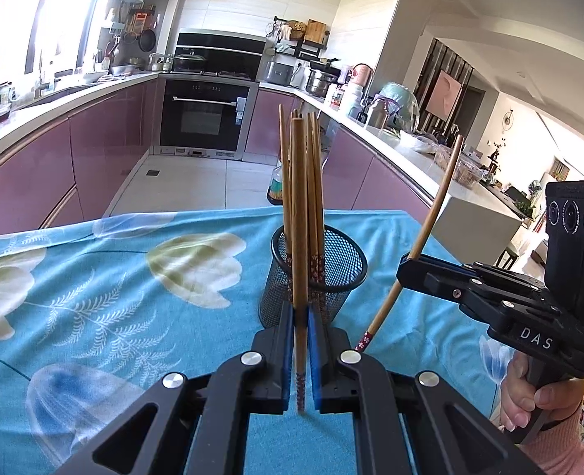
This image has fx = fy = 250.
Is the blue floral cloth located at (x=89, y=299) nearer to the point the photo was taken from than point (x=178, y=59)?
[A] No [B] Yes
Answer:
B
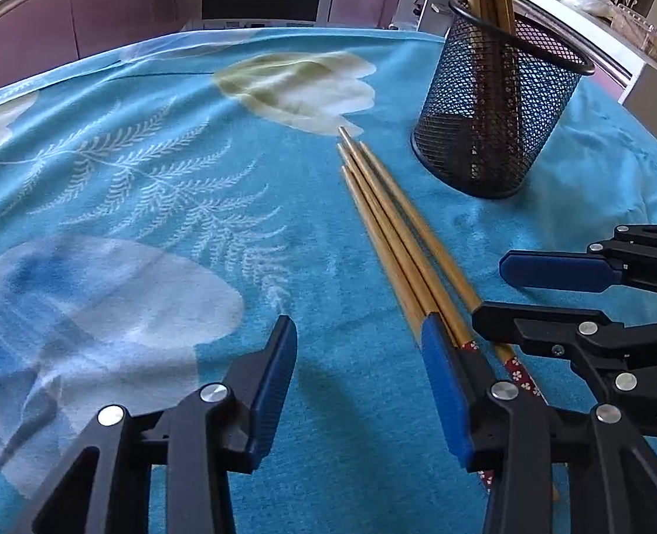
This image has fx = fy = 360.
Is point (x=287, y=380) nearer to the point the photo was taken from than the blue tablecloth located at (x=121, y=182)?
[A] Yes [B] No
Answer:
A
